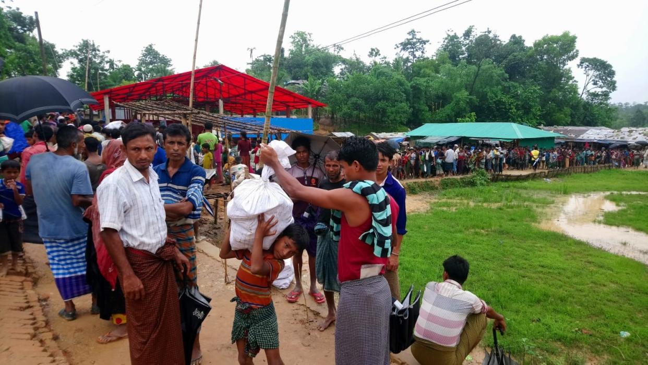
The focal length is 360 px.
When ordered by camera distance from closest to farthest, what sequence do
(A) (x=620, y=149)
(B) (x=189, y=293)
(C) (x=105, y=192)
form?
(C) (x=105, y=192) < (B) (x=189, y=293) < (A) (x=620, y=149)

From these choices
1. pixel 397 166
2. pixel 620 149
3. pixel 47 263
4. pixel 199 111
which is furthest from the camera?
pixel 620 149

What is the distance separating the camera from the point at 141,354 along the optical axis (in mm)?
2262

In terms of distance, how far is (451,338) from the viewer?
2.88 m

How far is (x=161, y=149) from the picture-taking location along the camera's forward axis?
13.1 ft

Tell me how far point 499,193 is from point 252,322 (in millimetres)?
15707

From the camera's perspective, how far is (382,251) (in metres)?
2.07

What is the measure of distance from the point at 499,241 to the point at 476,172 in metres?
11.8

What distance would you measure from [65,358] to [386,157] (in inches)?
118

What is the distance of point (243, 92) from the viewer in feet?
64.4

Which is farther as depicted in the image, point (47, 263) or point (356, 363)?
point (47, 263)

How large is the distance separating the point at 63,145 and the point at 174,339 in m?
2.11

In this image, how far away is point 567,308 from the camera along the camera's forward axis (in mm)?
5004

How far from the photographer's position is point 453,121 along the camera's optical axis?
119 ft

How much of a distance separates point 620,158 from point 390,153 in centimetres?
3256

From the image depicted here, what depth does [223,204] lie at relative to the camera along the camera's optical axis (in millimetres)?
9570

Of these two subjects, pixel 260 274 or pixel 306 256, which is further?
pixel 306 256

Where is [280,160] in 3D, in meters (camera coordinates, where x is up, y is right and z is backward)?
(0.16, -0.32, -2.63)

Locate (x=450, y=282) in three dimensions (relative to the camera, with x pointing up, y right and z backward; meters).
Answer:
(-0.82, 1.03, -2.97)

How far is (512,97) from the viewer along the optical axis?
36906mm

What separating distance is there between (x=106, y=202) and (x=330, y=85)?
31.6 m

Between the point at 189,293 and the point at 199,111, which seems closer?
the point at 189,293

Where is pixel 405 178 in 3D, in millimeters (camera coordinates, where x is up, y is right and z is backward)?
(180, 4014, -17844)
